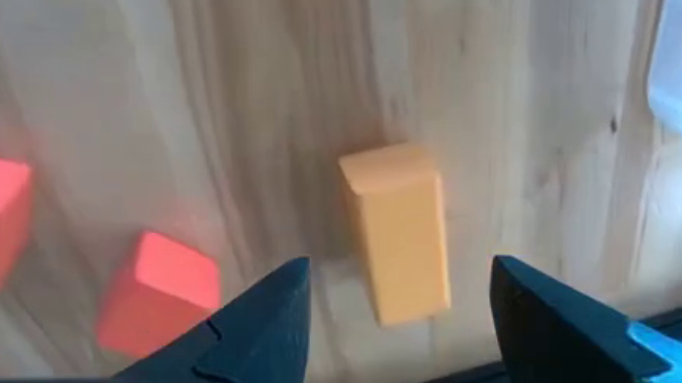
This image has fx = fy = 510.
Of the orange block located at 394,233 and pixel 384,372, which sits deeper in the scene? Pixel 384,372.
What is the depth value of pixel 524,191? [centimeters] Approximately 22.0 cm.
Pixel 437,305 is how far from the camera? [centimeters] Approximately 19.0 cm.
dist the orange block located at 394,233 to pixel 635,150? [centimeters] Approximately 13.1 cm.
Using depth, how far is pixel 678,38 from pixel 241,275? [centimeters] Approximately 20.3 cm.
